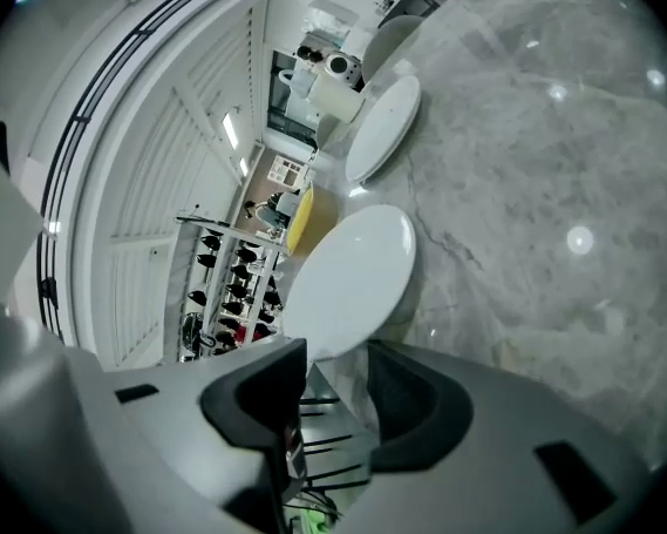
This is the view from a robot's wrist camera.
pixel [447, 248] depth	3 in
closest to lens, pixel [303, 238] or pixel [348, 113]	pixel [303, 238]
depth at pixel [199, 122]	71 in
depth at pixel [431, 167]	4 in
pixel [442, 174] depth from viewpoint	4 in
